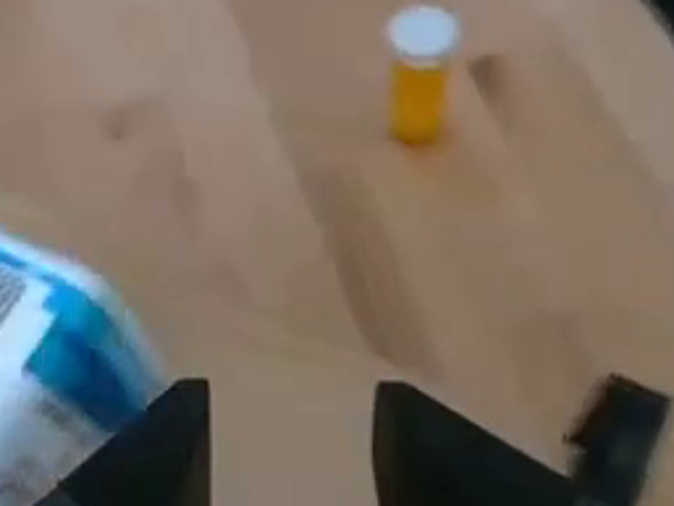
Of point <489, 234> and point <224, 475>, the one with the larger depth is point <489, 234>.
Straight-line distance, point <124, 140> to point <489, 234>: 0.175 m.
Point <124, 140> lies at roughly 0.404 m from the camera.
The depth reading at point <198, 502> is 0.084 m.
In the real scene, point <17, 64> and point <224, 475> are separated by 0.327 m, point to point.
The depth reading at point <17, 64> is 0.432 m.
